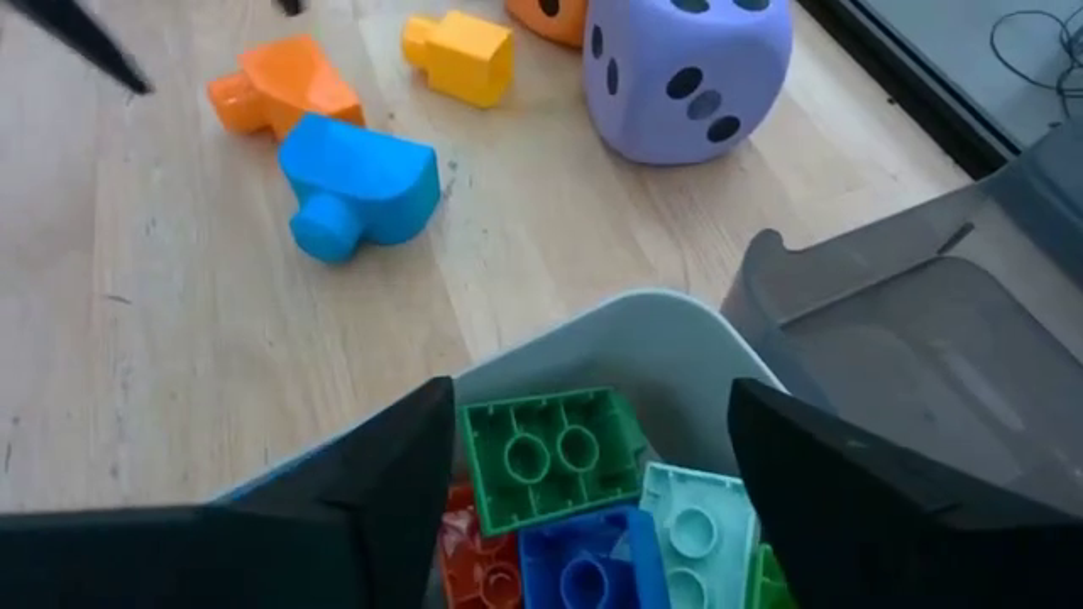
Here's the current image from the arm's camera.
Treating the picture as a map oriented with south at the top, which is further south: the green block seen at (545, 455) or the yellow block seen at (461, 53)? the yellow block
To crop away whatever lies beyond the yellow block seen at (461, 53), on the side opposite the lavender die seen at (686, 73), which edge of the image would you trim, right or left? left
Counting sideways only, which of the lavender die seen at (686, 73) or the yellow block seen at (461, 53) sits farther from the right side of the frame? the yellow block
